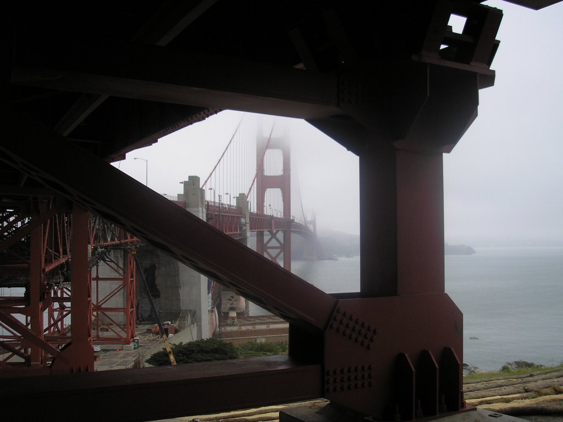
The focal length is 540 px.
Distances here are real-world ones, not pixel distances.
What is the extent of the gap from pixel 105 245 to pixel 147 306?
39.6 ft

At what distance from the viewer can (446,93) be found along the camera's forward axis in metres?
3.14

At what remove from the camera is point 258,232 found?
44.4m

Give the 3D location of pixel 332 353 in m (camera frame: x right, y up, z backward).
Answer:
(0.27, -0.74, -2.82)

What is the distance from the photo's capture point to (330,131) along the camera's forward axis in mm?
3324

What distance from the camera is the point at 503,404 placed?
17.0 feet

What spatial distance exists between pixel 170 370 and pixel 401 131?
1.77 m

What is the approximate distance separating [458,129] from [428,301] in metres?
1.04

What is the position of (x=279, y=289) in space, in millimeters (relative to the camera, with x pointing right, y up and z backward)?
(-10, -394, -2689)

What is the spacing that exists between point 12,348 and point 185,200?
19909 mm

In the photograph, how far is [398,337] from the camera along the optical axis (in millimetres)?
3031

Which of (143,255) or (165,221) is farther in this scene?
(143,255)

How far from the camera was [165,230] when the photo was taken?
96.2 inches

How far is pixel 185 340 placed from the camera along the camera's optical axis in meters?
27.6

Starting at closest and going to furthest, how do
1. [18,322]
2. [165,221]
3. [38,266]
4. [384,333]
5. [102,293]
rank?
[165,221] < [384,333] < [18,322] < [38,266] < [102,293]

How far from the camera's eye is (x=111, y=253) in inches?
1291

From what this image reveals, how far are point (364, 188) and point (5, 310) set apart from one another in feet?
31.4

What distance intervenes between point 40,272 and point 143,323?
22951 millimetres

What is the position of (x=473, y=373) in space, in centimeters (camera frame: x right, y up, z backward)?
(543, -459, -1523)

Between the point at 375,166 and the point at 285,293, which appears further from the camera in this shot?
the point at 375,166

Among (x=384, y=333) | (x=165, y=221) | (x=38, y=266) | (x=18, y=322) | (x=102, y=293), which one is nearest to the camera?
(x=165, y=221)

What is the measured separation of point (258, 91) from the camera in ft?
9.12

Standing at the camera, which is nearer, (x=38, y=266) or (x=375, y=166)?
(x=375, y=166)
